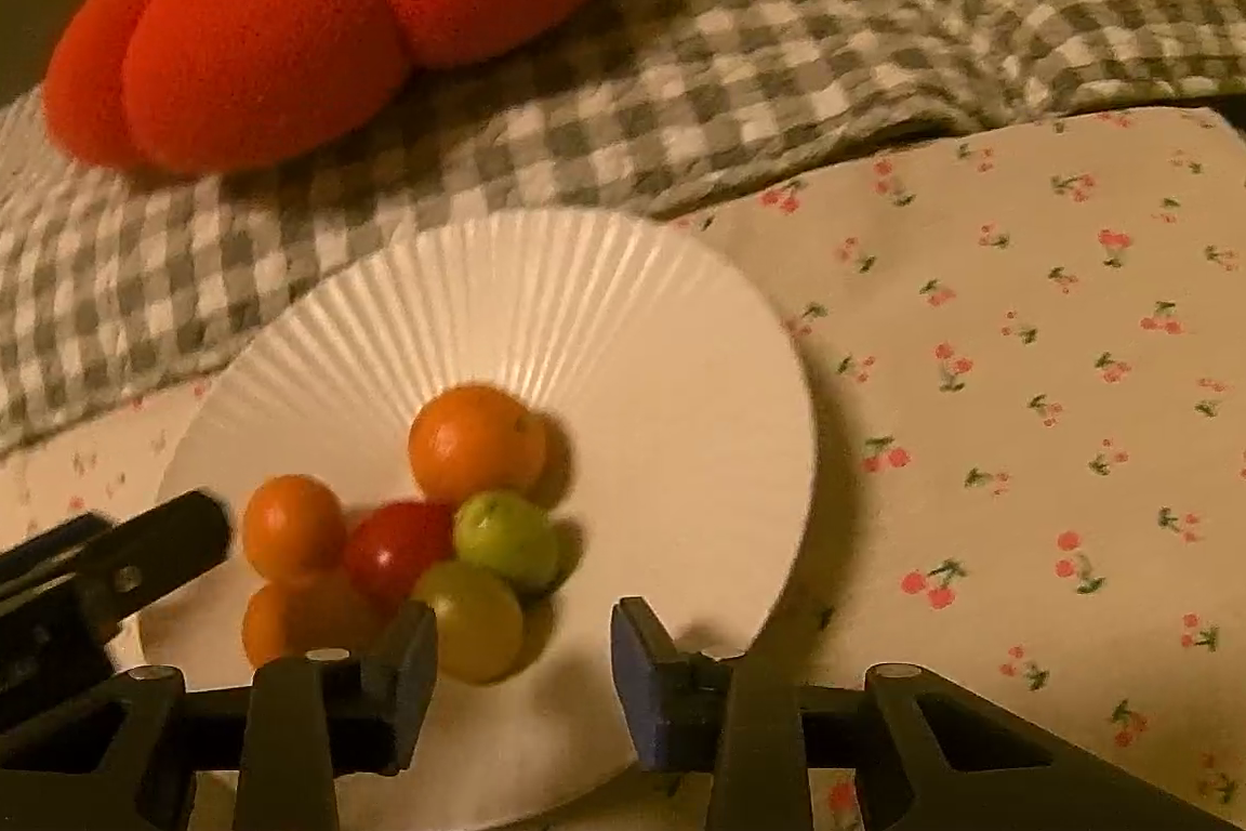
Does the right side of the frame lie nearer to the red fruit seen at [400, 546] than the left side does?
no
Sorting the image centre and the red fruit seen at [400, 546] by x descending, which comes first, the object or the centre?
the centre
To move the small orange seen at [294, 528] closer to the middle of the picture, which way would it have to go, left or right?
right
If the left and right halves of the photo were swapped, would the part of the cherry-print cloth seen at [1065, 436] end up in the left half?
yes
